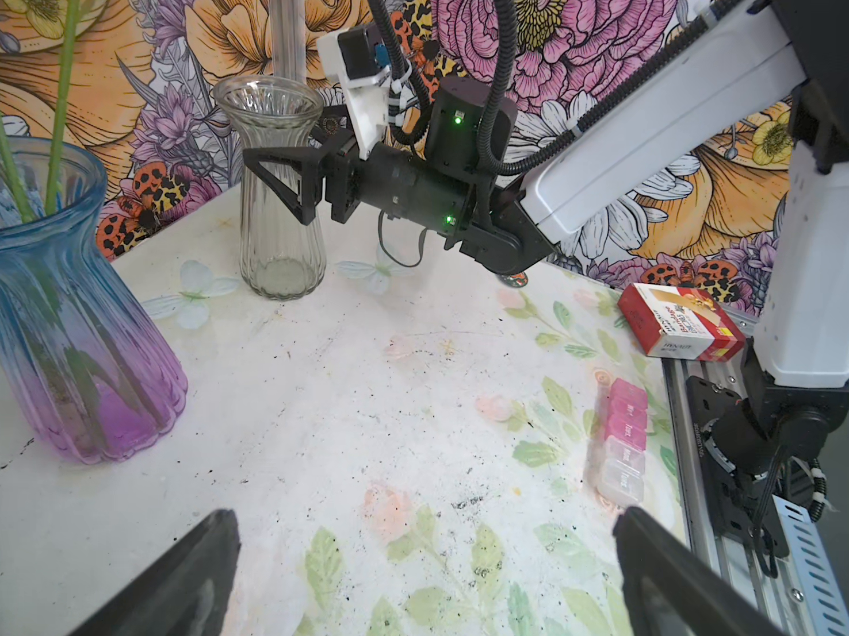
If this photo were flipped top-to-bottom, would the pink bloom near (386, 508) appear to the left or right of the purple vase?
=> right
Sliding a ruler held flat across the picture from its top edge downward, which of the purple vase or the pink bloom does the ruler reach first?
=> the purple vase
Which vertical edge of the picture, left or right, is furthest from the purple vase?
=> right
If the photo were a map with north at the top, would the purple vase be north of the pink bloom?
=> yes
